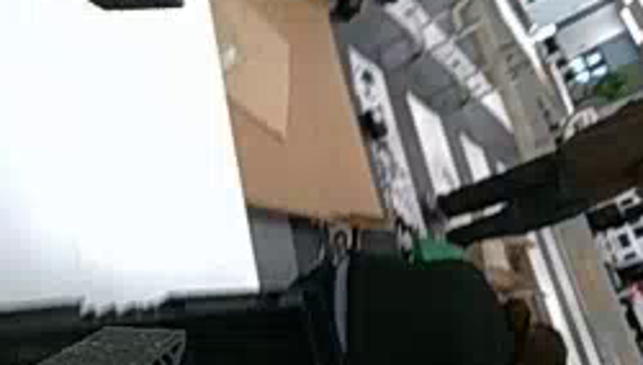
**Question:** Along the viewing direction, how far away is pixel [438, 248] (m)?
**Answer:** Somewhere near 2.68 metres.

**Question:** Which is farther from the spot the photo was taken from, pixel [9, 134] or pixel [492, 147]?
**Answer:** Pixel [492, 147] sits farther back.

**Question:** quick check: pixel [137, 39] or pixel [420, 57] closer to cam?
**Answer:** Pixel [137, 39] is nearer the lens.

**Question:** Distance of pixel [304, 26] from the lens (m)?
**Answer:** Looks like 2.75 metres.

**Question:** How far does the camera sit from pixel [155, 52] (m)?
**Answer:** About 0.66 metres from the camera.

